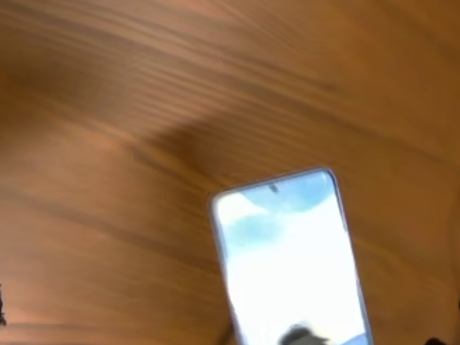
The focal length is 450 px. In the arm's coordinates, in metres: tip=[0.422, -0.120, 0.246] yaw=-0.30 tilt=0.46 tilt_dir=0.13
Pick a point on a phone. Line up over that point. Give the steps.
Phone: pixel (280, 219)
Going straight down, the gripper lands at: (76, 90)
Offset right in the image ~ 0.078 m
Offset up in the image ~ -0.046 m
Image right, in the arm's axes = (cos(yaw), sin(yaw)) = (cos(-0.30), sin(-0.30)) = (0.955, -0.296)
Image up, in the arm's axes = (-sin(yaw), cos(yaw)) = (0.296, 0.955)
Move = offset right * image right + offset up * image up = 0.078 * (0.955, -0.296) + (-0.046) * (0.296, 0.955) = (0.061, -0.067) m
Target = tip + move = (0.422, -0.120) + (0.061, -0.067) = (0.483, -0.187) m
Distance to move = sqrt(0.061**2 + (-0.067)**2) = 0.091 m
Already lined up (within 0.02 m)? 0.091 >= 0.02, so no
